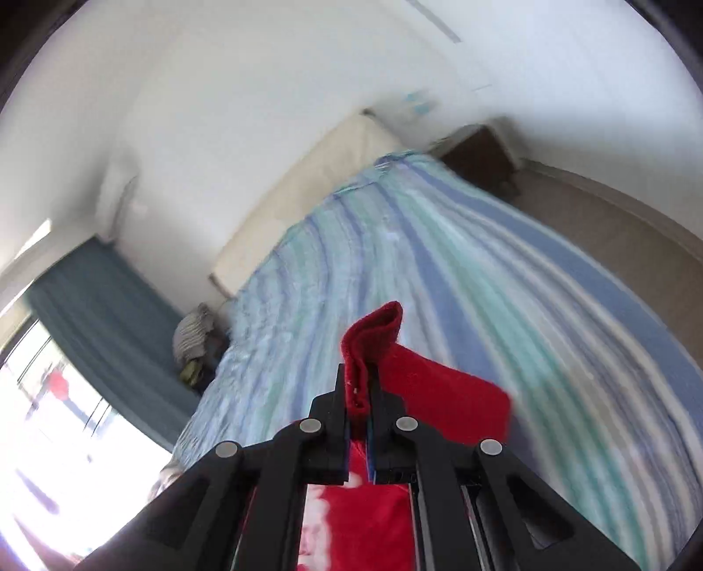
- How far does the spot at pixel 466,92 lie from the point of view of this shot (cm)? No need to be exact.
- 123 centimeters or so.
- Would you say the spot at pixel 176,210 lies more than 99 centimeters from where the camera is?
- Yes
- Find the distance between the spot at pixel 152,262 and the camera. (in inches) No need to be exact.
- About 80 inches.
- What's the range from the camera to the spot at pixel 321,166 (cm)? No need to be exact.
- Roughly 143 centimeters.
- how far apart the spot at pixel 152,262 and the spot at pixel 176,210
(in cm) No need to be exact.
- Best guess: 68 centimeters.
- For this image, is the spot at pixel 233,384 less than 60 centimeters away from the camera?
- No
